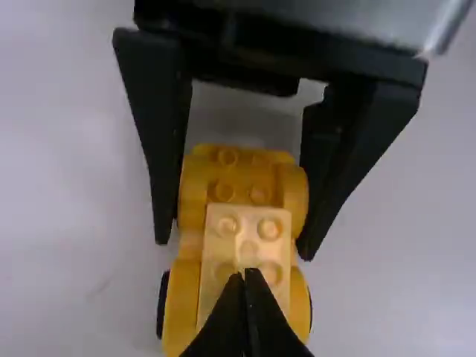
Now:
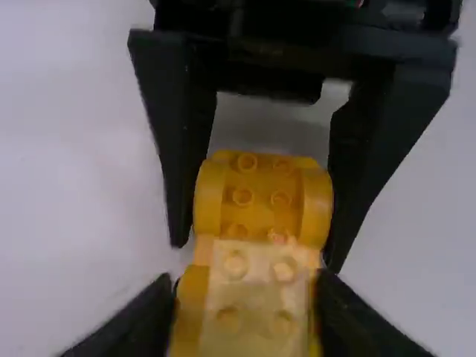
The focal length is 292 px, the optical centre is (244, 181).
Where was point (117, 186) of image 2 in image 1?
[92, 179]
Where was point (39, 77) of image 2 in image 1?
out of view
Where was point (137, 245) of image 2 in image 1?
[119, 239]
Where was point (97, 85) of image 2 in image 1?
[54, 66]
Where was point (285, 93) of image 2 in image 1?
[262, 89]
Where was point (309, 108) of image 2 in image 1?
[279, 97]
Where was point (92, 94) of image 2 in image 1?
[50, 77]
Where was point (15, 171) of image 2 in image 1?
out of view
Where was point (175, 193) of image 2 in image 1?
[164, 194]
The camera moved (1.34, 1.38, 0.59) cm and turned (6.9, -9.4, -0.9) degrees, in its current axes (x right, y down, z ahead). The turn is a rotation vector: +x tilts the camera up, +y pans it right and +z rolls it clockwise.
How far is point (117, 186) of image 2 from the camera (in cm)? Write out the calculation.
In image 1: (92, 179)
Lens distortion: small
Corrected for the turn = (92, 179) rotated by (-6.9, 9.4, 0.9) degrees = (148, 211)
Shift in x = 148 - 117 = 31 px
Pixels from centre = 148 - 244 = -96 px
Depth = (focal length * move right - pixels from centre * move ahead) / shift = (292 * 1.34 - (-96) * 0.59) / 31 = (391.28 - (-56.64)) / 31 = 447.92 / 31 = 14.4 cm
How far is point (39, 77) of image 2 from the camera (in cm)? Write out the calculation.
In image 1: out of view, so can't triangulate
Depth by eye ~ 17.6 cm
